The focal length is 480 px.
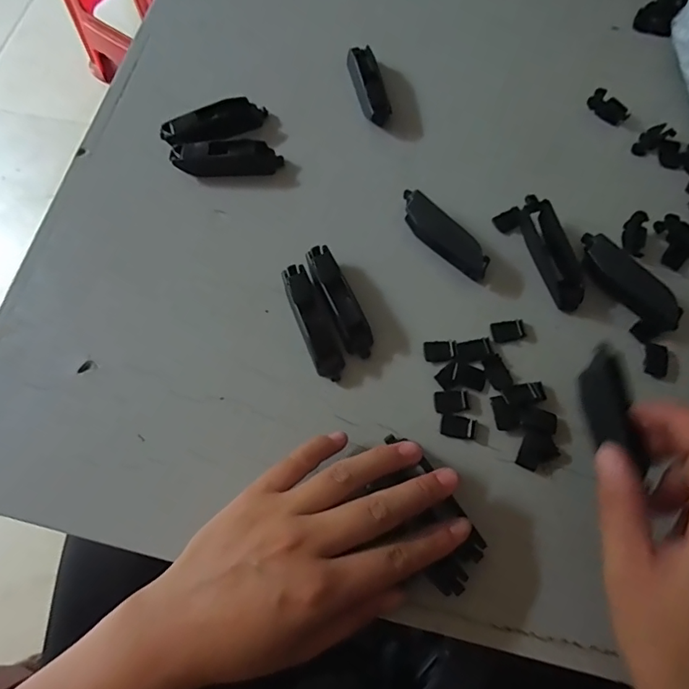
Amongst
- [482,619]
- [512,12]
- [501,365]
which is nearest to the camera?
[482,619]

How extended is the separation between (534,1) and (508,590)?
0.433m

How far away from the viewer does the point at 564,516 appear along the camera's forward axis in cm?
26.4

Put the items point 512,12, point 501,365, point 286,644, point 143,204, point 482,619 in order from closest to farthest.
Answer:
point 286,644 < point 482,619 < point 501,365 < point 143,204 < point 512,12

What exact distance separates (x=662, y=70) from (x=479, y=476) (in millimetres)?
329

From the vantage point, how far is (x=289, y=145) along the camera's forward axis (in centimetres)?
34.6

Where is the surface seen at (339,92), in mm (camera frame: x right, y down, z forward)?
(-3, -188, 358)

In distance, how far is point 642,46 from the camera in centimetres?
36.7

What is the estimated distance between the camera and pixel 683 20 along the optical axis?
1.080 ft

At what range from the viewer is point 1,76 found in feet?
3.736

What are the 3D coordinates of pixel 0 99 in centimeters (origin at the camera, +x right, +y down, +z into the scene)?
(-82.3, -58.6, 115.1)

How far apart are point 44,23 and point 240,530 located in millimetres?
1479

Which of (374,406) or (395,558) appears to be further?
(374,406)

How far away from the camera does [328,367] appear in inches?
11.42

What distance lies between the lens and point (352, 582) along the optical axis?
21.4 centimetres

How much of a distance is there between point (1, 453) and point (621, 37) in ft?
1.709

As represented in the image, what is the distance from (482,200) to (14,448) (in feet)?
1.090

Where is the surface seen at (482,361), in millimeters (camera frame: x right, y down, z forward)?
(84, 10, 292)

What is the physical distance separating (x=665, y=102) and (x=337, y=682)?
0.533 metres

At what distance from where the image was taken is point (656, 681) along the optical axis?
18.2 centimetres

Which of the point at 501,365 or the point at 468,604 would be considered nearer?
the point at 468,604

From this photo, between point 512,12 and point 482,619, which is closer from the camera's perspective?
point 482,619

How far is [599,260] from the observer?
0.975ft
